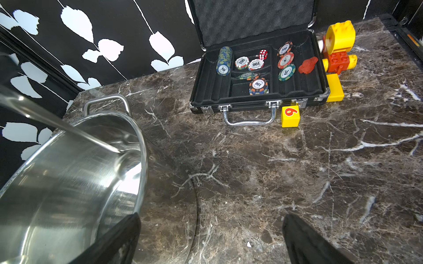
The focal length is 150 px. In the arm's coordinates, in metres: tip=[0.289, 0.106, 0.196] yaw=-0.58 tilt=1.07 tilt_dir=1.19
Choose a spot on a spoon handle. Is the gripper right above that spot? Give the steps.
Spoon handle: at (68, 130)
Going straight down, the gripper lands at: (247, 231)
Error right in the picture: about -0.229 m
Error up in the picture: about 0.116 m
Picture right, in the arm's axes = (cos(yaw), sin(yaw)) = (cos(-0.58), sin(-0.58)) = (0.836, -0.548)
Picture up, in the arm's axes = (-sin(yaw), cos(yaw)) = (0.548, 0.836)
Move = error right * picture right + error up * picture up = -0.229 * (0.836, -0.548) + 0.116 * (0.548, 0.836) = (-0.128, 0.222) m
Target = tip + move = (0.289, 0.106) + (-0.128, 0.222) = (0.161, 0.328) m
Length of the move = sqrt((-0.128)^2 + 0.222^2) = 0.256 m
Lined up (within 0.02 m)? 0.256 >= 0.02, so no
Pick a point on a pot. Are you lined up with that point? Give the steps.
Pot: at (68, 182)
Going straight down, the gripper lands at: (247, 231)
Error right in the picture: about -0.293 m
Error up in the picture: about 0.066 m
Picture right, in the arm's axes = (cos(yaw), sin(yaw)) = (cos(-0.58), sin(-0.58)) = (0.836, -0.548)
Picture up, in the arm's axes = (-sin(yaw), cos(yaw)) = (0.548, 0.836)
Move = error right * picture right + error up * picture up = -0.293 * (0.836, -0.548) + 0.066 * (0.548, 0.836) = (-0.209, 0.216) m
Target = tip + move = (0.289, 0.106) + (-0.209, 0.216) = (0.080, 0.322) m
Length of the move = sqrt((-0.209)^2 + 0.216^2) = 0.301 m
Lined up (within 0.02 m)? 0.301 >= 0.02, so no
